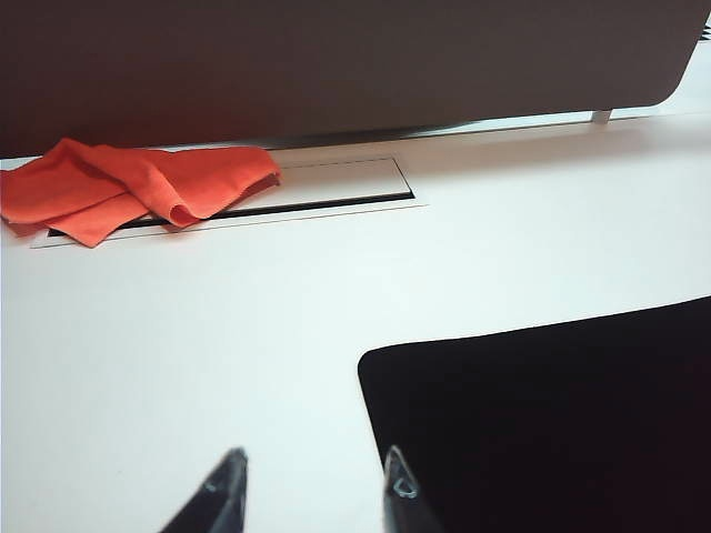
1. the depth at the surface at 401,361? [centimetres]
38.4 centimetres.
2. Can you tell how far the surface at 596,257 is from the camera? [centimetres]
49.1 centimetres.
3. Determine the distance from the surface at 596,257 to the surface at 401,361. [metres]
0.238 metres.
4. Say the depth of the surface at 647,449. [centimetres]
33.1 centimetres.
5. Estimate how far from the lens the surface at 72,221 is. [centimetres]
50.5 centimetres.
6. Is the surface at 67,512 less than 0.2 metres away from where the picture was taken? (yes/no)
No.
